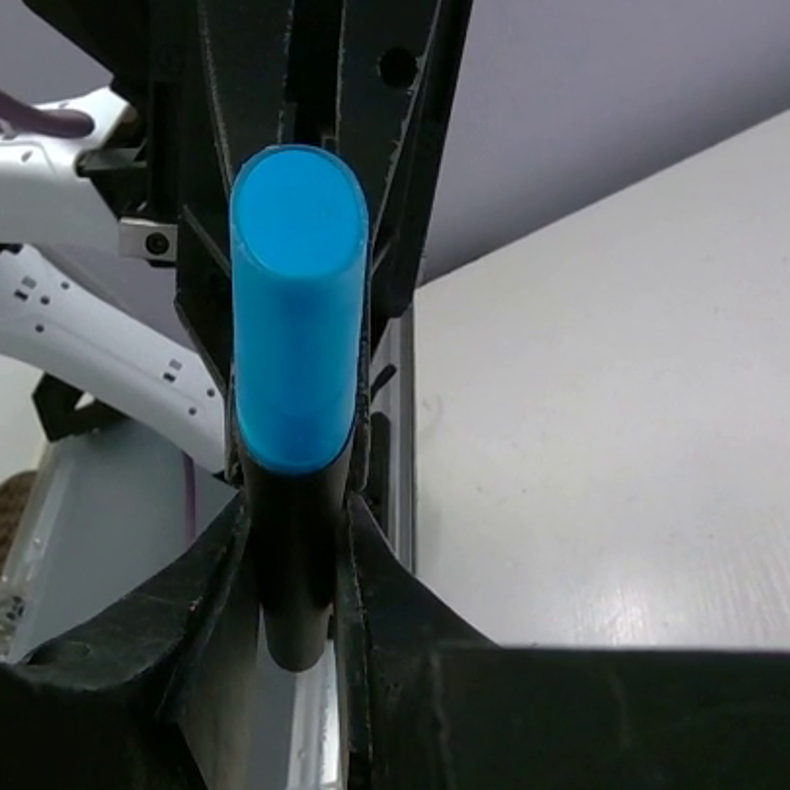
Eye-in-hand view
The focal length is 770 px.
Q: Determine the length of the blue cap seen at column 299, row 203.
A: 4.2 cm
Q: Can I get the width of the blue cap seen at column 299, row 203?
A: 1.4 cm
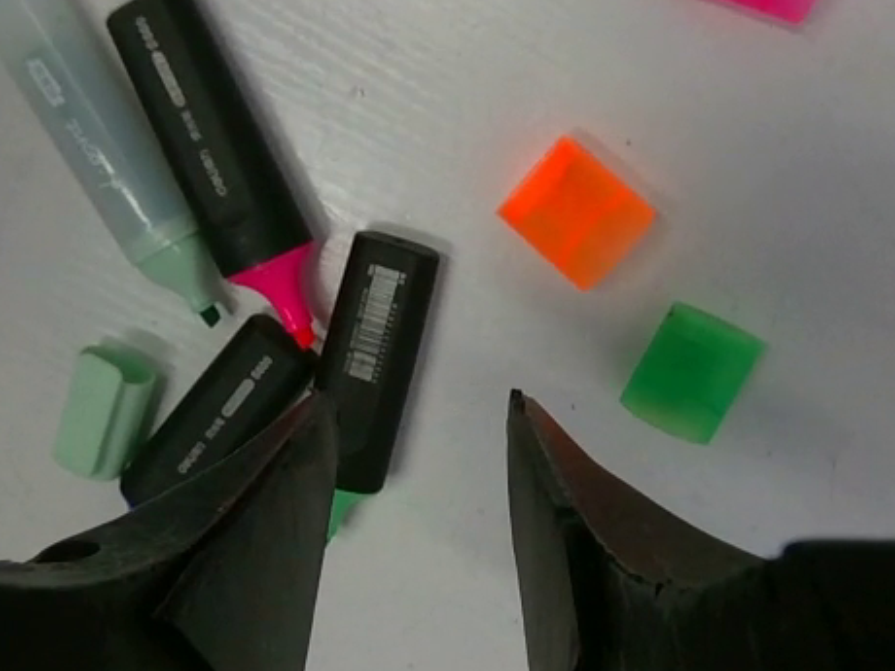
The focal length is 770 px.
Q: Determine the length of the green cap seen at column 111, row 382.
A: 4.1 cm
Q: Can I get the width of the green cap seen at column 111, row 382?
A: 2.3 cm
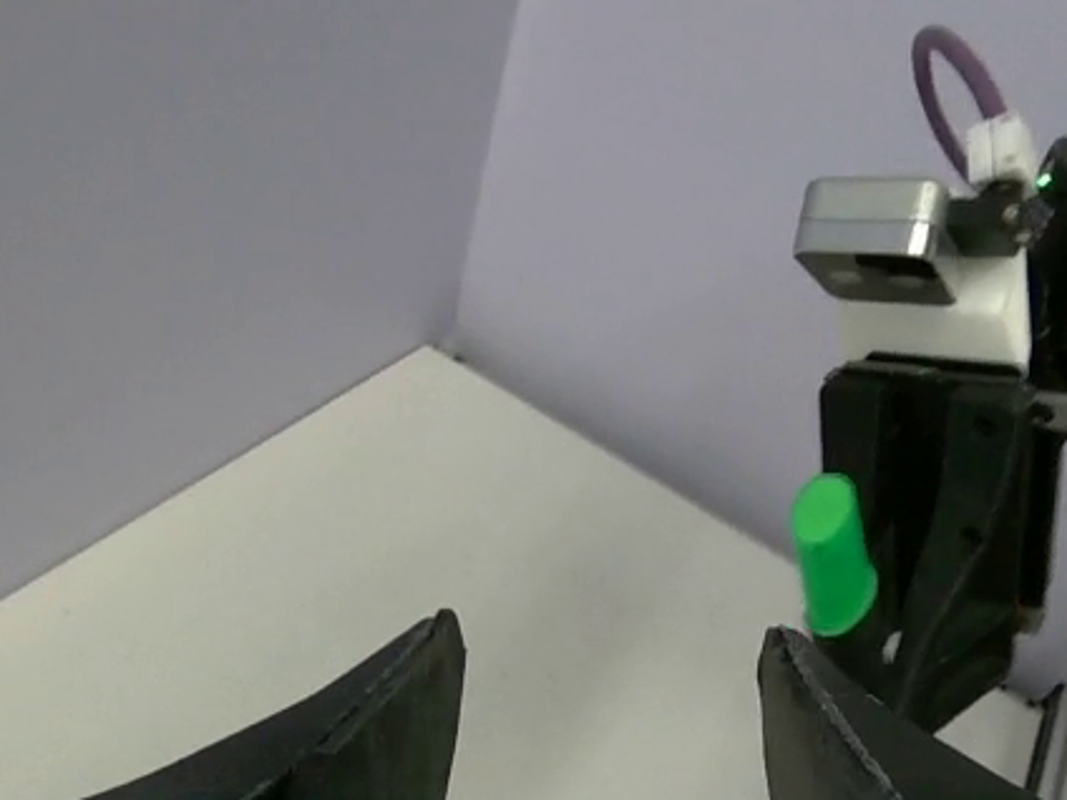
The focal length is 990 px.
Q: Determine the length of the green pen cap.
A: 4.4 cm
